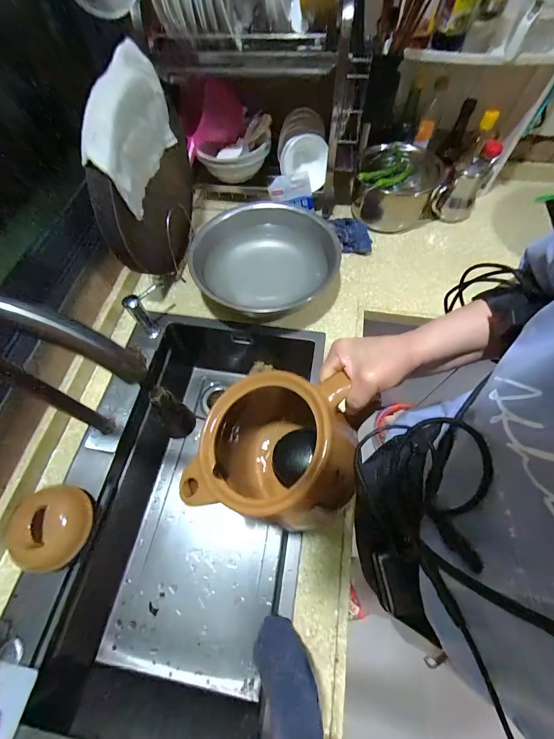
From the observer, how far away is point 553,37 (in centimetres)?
60.0

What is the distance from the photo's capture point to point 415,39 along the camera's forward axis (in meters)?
0.601

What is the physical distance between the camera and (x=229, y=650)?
0.608m

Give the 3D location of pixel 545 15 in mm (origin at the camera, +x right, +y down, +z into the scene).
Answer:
(497, -656, 565)

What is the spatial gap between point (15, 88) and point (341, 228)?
2.167 ft

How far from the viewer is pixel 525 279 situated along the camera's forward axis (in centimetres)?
31.0

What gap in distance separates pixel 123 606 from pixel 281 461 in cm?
51.7

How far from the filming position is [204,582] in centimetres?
66.9

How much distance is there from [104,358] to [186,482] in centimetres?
16.8

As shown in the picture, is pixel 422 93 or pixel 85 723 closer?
pixel 85 723

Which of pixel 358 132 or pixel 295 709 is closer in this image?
pixel 295 709

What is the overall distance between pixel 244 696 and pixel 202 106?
126.3 cm

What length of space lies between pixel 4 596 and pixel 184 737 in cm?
35.0

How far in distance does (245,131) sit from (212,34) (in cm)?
26.5

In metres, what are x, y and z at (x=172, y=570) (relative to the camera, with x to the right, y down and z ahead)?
(-0.232, 0.445, 0.676)

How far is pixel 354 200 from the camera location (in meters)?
0.846

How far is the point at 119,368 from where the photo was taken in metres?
0.293

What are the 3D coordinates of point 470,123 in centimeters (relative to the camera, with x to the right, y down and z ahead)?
(47.3, -60.2, 74.6)

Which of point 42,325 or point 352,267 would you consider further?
point 352,267

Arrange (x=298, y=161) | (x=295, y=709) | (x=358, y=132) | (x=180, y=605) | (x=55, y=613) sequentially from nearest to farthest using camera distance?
(x=295, y=709), (x=55, y=613), (x=180, y=605), (x=358, y=132), (x=298, y=161)

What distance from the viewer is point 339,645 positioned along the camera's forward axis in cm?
45.6

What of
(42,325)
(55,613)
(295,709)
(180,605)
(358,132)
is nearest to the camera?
(42,325)

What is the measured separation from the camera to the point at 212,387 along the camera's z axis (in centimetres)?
88.4
